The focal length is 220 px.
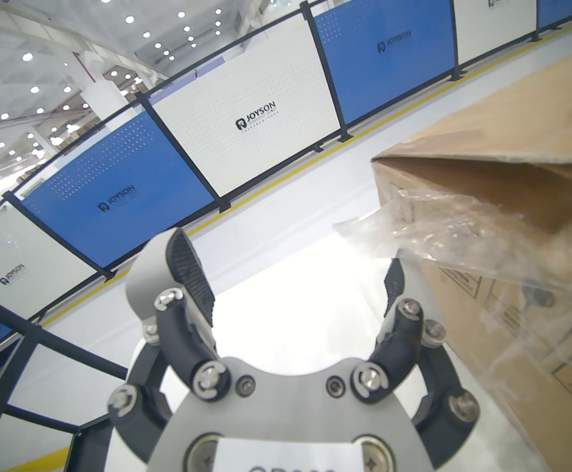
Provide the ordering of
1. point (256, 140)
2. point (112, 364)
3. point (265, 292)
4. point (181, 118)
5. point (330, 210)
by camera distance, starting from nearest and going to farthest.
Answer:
1. point (265, 292)
2. point (112, 364)
3. point (330, 210)
4. point (181, 118)
5. point (256, 140)

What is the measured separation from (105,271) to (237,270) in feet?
5.856

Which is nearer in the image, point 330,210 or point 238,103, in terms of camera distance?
point 330,210

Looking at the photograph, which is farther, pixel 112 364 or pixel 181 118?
pixel 181 118

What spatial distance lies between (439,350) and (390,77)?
2783mm

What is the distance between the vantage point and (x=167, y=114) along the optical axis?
5.644 ft

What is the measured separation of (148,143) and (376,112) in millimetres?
2277

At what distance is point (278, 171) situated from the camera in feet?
7.863

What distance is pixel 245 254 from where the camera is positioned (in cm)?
156.5

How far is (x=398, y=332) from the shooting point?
0.078 metres

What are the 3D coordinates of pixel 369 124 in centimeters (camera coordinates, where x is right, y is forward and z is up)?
(84.5, 230.6, 122.2)

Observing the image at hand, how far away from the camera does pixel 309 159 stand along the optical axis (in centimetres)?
229.8

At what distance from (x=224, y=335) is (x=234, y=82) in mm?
2087

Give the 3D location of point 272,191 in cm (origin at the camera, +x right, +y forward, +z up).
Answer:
(-18.6, 212.3, 44.4)

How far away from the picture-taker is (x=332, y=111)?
2133mm

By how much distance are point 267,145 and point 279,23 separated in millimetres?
964

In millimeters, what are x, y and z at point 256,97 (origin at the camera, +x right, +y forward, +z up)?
(-319, 1866, 1238)

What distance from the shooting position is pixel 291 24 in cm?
165.4

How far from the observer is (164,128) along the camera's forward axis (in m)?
1.763

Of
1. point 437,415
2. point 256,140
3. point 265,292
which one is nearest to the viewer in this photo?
point 437,415

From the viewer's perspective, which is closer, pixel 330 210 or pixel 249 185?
pixel 330 210

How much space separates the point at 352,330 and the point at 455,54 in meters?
3.317

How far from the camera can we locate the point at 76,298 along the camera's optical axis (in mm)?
2183
